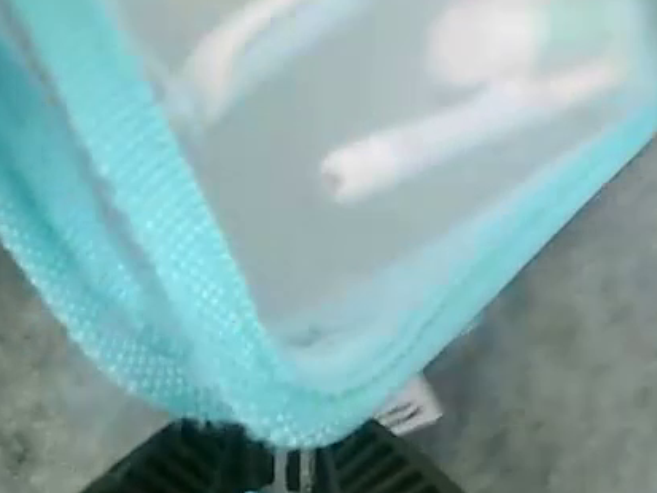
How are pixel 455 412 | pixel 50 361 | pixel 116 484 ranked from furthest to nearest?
1. pixel 455 412
2. pixel 50 361
3. pixel 116 484

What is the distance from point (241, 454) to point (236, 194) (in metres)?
0.096

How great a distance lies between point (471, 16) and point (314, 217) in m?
0.090

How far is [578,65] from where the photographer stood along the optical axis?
250 mm

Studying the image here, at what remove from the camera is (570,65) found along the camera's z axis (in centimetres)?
25.0

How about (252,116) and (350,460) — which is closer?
(350,460)

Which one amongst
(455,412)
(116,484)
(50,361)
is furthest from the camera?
(455,412)

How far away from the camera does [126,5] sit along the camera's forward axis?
19.2 centimetres

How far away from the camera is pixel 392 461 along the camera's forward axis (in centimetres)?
11.0

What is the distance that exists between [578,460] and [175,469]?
0.574ft

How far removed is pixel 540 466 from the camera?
23.3cm

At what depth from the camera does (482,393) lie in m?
0.228

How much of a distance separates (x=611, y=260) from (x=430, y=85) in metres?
0.089

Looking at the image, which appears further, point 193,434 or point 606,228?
point 606,228

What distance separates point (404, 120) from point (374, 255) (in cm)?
4.5

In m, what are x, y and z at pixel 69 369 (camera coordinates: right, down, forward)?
(-0.069, 0.033, 0.191)

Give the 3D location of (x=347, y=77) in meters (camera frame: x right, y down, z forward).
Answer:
(0.006, -0.051, 0.218)

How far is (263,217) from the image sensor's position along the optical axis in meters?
0.200

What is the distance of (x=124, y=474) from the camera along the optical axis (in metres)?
0.101

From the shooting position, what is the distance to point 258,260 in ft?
0.643

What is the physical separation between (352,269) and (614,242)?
103 millimetres

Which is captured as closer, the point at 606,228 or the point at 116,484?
the point at 116,484

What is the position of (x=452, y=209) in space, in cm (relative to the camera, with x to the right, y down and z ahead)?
(4.0, -1.2, 22.9)
